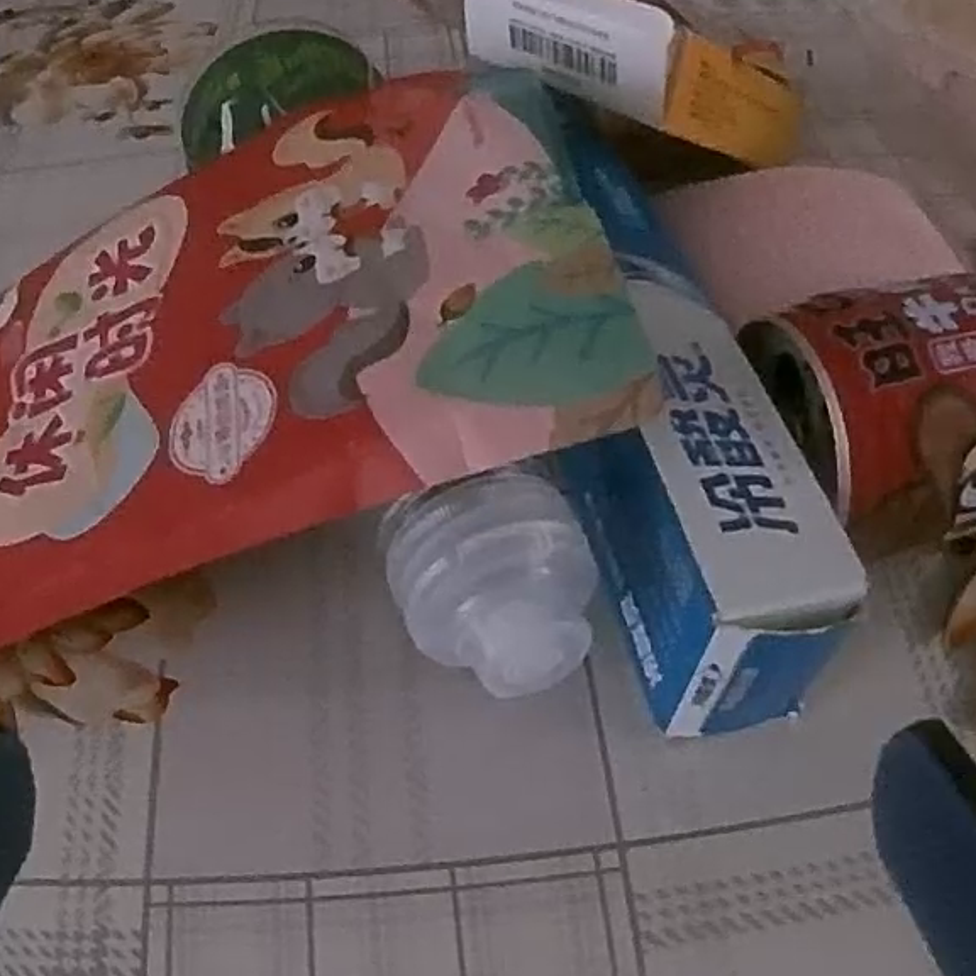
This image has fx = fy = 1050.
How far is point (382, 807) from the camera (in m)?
0.213
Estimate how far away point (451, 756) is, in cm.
22.1
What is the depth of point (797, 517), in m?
0.202
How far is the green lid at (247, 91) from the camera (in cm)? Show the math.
True size ≈ 5.8 cm
Opposite edges: (179, 123), (350, 43)
Apparent size = √((350 − 179)² + (123 − 43)²) = 189 px
Depth = focal length × true size ÷ apparent size = 1050 × 5.8 ÷ 189 = 32.2 cm
